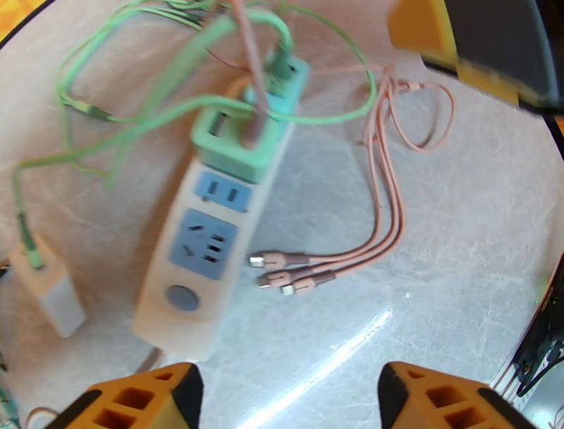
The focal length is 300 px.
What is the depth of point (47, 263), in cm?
13.0
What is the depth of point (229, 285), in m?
0.167
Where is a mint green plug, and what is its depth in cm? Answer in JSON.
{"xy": [243, 142], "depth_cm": 13.7}
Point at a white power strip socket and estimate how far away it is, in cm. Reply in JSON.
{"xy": [204, 248], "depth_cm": 16.7}
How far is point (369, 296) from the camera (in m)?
0.211
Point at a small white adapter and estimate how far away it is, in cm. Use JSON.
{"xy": [53, 297], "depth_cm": 12.6}
